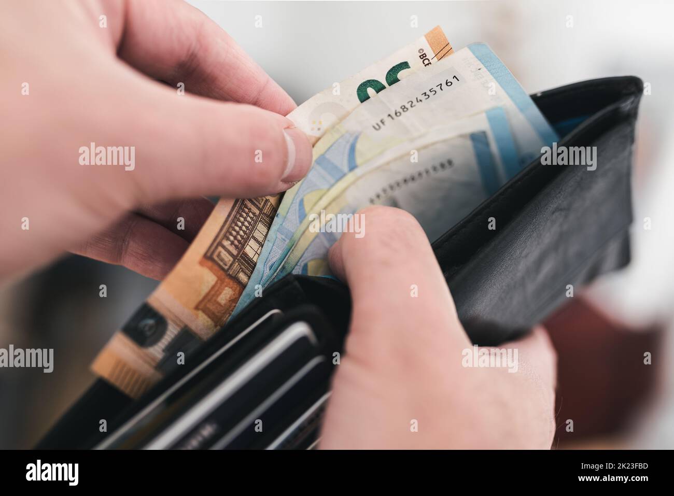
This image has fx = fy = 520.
Q1. The euro banknote seen at (235,242) — how long is it? No need to be exact.
A1. 13 cm

Q2. What is the distance between the camera and the euro banknote seen at (235,242)? No need to be exact.
A2. 14 cm

